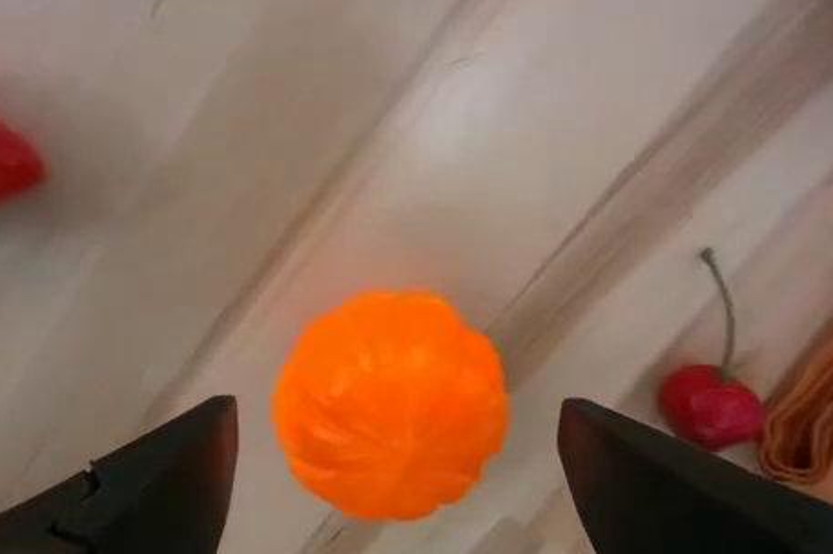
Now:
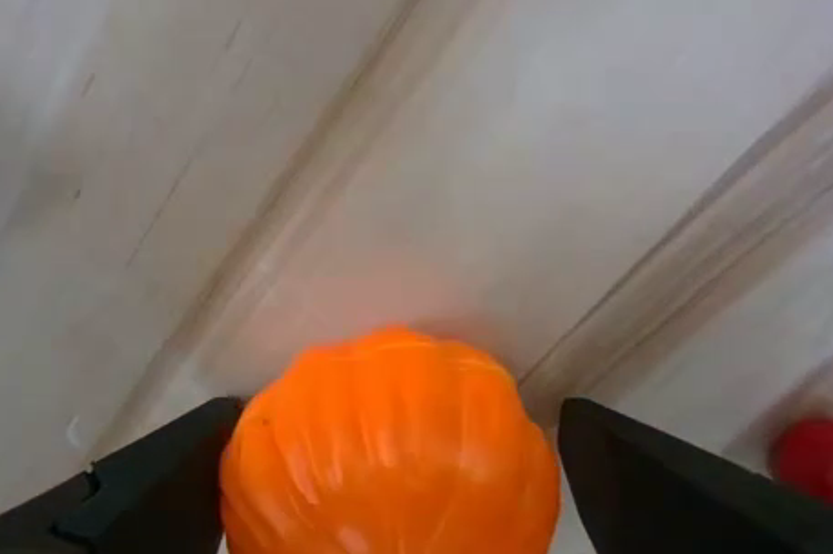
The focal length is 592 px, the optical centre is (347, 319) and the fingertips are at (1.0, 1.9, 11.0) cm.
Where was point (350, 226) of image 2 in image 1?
[363, 225]
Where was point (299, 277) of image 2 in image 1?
[325, 262]
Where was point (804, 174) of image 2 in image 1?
[652, 195]
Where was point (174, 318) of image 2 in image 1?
[232, 291]
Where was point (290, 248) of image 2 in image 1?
[320, 240]
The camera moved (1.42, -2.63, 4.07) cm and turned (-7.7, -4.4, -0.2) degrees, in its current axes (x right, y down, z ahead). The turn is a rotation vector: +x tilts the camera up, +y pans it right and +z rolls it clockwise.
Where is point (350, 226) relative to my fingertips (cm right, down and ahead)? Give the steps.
Same point in image 1: (363, 225)
Lens distortion: small
With the camera's turn undone = (363, 225) rotated by (7.7, 4.4, 0.2) degrees = (410, 141)
Shift in y = 141 - 226 = -85 px
Pixels from centre = 141 - 319 = -178 px
Depth = (focal length × move down - pixels from centre × move ahead) / shift = (592 × (-2.63) - (-178) × 4.07) / (-85) = (-1556.96 - (-724.46)) / (-85) = -832.5 / (-85) = 9.8 cm
Right of the camera = (x - centre x) × depth / focal length = (350 - 347) × 9.8 / 592 = 0.0 cm
Down from the camera = (y - centre y) × depth / focal length = (226 - 319) × 9.8 / 592 = -1.5 cm
Offset = (right, down, depth) - fingertips = (0.0, -1.5, 9.8) - (1.0, 1.9, 11.0) = (-1.0, -3.4, -1.2) cm
Would the fingertips close on that exact spot? no
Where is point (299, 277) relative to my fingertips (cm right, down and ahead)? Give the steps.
Same point in image 1: (325, 262)
Lens distortion: small
With the camera's turn undone = (325, 262) rotated by (7.7, 4.4, 0.2) degrees = (371, 180)
Shift in y = 180 - 277 = -97 px
Pixels from centre = 180 - 319 = -139 px
Depth = (focal length × move down - pixels from centre × move ahead) / shift = (592 × (-2.63) - (-139) × 4.07) / (-97) = (-1556.96 - (-565.73)) / (-97) = -991.23 / (-97) = 10.2 cm
Right of the camera = (x - centre x) × depth / focal length = (299 - 347) × 10.2 / 592 = -0.8 cm
Down from the camera = (y - centre y) × depth / focal length = (277 - 319) × 10.2 / 592 = -0.7 cm
Offset = (right, down, depth) - fingertips = (-0.8, -0.7, 10.2) - (1.0, 1.9, 11.0) = (-1.8, -2.6, -0.8) cm
Would the fingertips close on that exact spot? no
